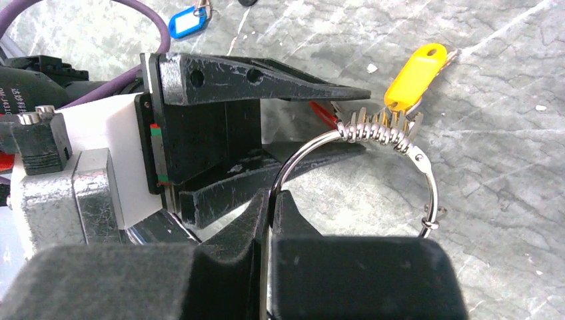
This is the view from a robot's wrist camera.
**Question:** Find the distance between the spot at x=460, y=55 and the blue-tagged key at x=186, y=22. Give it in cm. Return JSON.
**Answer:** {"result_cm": 22.6}

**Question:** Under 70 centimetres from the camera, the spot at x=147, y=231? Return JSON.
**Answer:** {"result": true}

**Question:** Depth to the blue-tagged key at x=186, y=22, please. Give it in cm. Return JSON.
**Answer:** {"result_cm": 26.4}

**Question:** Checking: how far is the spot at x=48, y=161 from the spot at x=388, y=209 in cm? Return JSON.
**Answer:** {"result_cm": 19.0}

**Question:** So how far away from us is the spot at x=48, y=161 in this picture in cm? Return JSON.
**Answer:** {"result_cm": 8.8}

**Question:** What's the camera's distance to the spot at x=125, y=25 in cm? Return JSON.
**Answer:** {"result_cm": 31.3}

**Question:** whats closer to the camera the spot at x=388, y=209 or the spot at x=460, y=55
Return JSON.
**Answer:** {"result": "spot at x=460, y=55"}

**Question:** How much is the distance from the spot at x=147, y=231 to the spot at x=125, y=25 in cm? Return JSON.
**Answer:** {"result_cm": 23.0}

